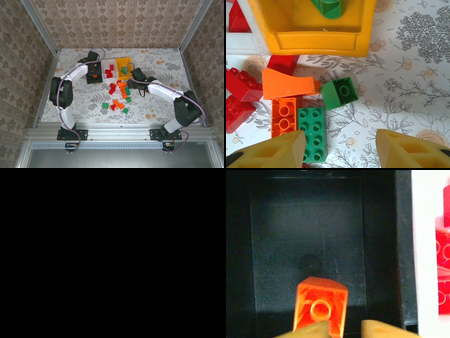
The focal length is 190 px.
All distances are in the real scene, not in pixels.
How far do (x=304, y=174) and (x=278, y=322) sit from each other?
0.425 feet

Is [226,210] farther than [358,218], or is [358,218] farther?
[358,218]

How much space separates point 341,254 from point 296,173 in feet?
0.255

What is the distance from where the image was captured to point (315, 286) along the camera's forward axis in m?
0.128

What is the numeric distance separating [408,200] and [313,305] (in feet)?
0.276

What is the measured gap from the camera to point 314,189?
0.170 m

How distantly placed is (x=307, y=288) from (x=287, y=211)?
0.078 meters

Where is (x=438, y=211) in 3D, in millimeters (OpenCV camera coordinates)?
(97, -42, 182)

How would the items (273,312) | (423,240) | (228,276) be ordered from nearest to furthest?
1. (423,240)
2. (228,276)
3. (273,312)

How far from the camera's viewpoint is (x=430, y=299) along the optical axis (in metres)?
0.100

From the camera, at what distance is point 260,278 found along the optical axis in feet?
0.547

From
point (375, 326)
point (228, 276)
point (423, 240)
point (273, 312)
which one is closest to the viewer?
point (375, 326)

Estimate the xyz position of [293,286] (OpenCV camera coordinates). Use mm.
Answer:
(-39, 28, 169)

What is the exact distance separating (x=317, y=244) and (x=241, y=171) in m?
0.081

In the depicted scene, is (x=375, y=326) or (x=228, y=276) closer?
(x=375, y=326)

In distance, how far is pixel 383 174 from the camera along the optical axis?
11.6 cm

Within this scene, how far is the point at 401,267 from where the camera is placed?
0.331 ft

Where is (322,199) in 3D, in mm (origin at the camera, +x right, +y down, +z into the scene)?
(-14, -48, 171)

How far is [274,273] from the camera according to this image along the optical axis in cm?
16.8

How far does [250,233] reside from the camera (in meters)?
0.165

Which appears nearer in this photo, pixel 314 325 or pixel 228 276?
pixel 314 325

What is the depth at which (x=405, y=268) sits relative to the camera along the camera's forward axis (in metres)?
0.100

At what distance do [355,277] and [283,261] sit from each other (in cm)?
6.6
